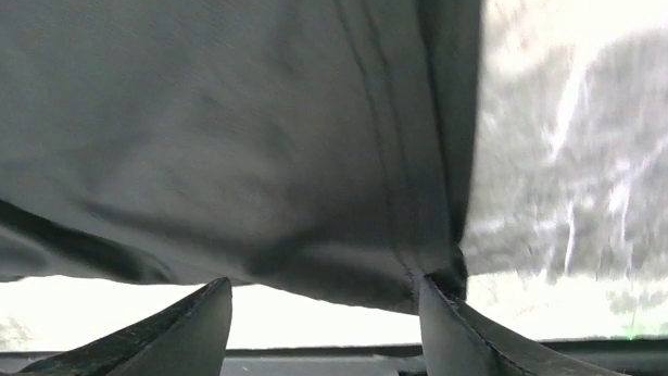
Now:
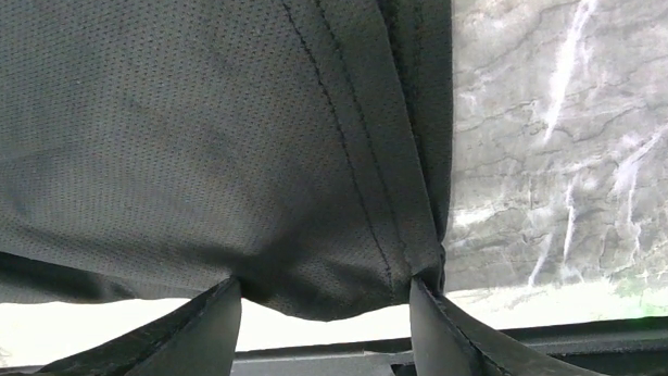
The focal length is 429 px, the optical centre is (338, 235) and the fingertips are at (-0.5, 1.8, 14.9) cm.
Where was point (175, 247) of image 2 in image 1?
[216, 233]
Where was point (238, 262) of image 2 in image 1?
[269, 251]
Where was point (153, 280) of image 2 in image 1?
[192, 263]
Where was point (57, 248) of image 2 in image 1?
[113, 226]
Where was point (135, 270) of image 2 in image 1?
[177, 251]
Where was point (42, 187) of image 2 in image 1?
[113, 169]
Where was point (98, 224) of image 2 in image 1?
[153, 206]
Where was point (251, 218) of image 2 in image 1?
[292, 210]
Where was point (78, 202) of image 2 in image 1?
[141, 185]
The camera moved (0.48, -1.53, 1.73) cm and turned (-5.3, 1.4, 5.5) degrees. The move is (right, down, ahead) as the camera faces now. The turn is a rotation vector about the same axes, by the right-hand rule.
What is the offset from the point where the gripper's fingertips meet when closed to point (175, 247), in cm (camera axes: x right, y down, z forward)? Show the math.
Match in image 1: (216, 233)
Lens distortion: small
Corrected for the turn = (216, 233) rotated by (5.3, -1.4, -5.5) degrees = (203, 205)
Parallax in y = 205 - 247 = -42 px
Pixels from centre = 205 - 235 = -30 px
Depth = (focal length * move down - pixels from centre * move ahead) / parallax = (429 * (-1.53) - (-30) * 1.73) / (-42) = (-656.37 - (-51.9)) / (-42) = -604.47 / (-42) = 14.4 cm
Right of the camera = (x - centre x) * depth / focal length = (175 - 338) * 14.4 / 429 = -5.5 cm
Down from the camera = (y - centre y) * depth / focal length = (247 - 235) * 14.4 / 429 = 0.4 cm
Offset = (right, down, depth) - fingertips = (-5.5, 0.4, 14.4) - (-0.5, 1.8, 14.9) = (-5.0, -1.4, -0.5) cm
Would closing now pinch that exact spot? maybe
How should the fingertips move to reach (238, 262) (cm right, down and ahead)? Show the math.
Match in image 1: (269, 251)
Lens distortion: small
Corrected for the turn = (269, 251) rotated by (5.3, -1.4, -5.5) degrees = (258, 218)
Parallax in y = 218 - 262 = -44 px
Pixels from centre = 218 - 235 = -17 px
Depth = (focal length * move down - pixels from centre * move ahead) / parallax = (429 * (-1.53) - (-17) * 1.73) / (-44) = (-656.37 - (-29.41)) / (-44) = -626.96 / (-44) = 14.2 cm
Right of the camera = (x - centre x) * depth / focal length = (238 - 338) * 14.2 / 429 = -3.3 cm
Down from the camera = (y - centre y) * depth / focal length = (262 - 235) * 14.2 / 429 = 0.9 cm
Offset = (right, down, depth) - fingertips = (-3.3, 0.9, 14.2) - (-0.5, 1.8, 14.9) = (-2.8, -0.9, -0.7) cm
Would closing now pinch that exact spot? maybe
